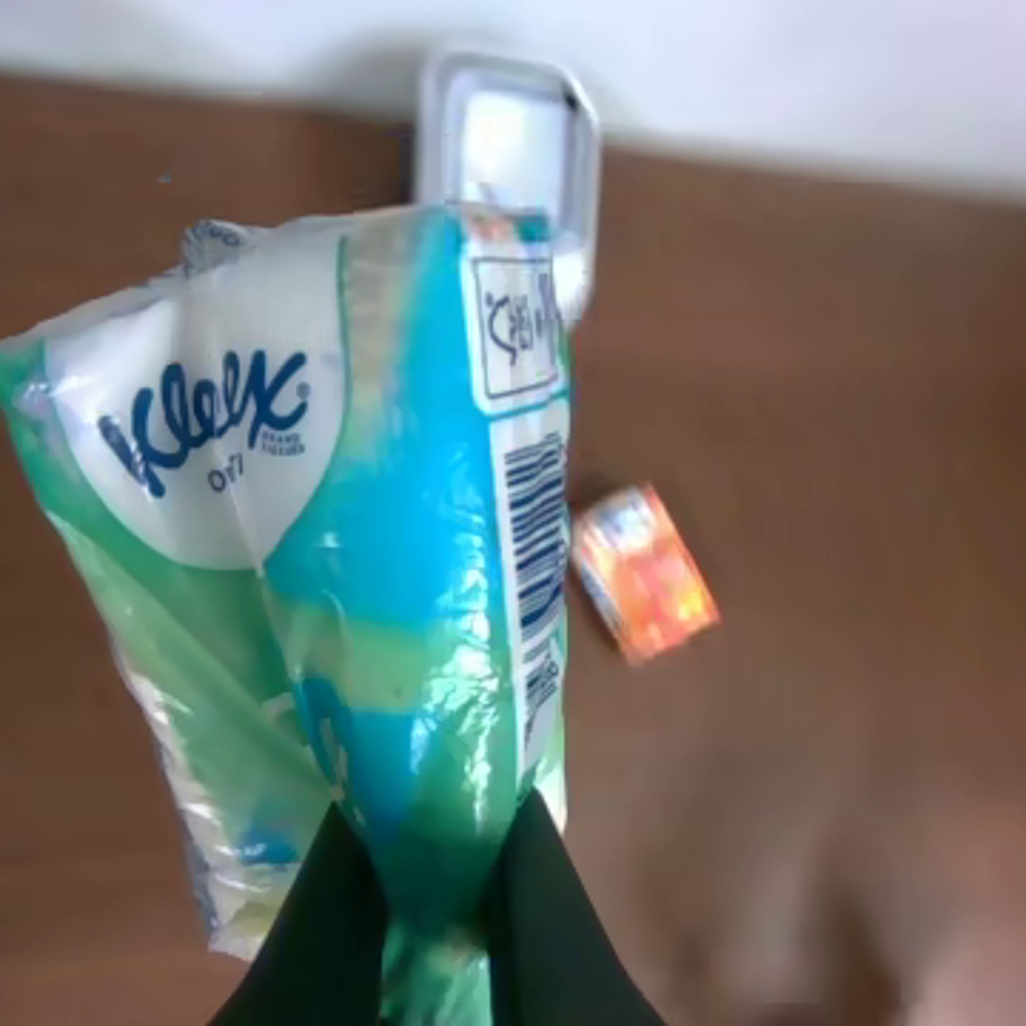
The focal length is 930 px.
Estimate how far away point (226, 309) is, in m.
0.08
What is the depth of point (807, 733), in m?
0.53
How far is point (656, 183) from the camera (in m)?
0.59
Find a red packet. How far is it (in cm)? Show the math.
Pixel: (631, 557)
Edge pixels: (604, 503), (675, 646)
Size in pixels = √((675 − 604)² + (646 − 503)²) = 160 px
Physical size ≈ 8.4 cm
Distance = focal length × physical size / size in pixels = 930 × 8.4 / 160 = 48.8 cm
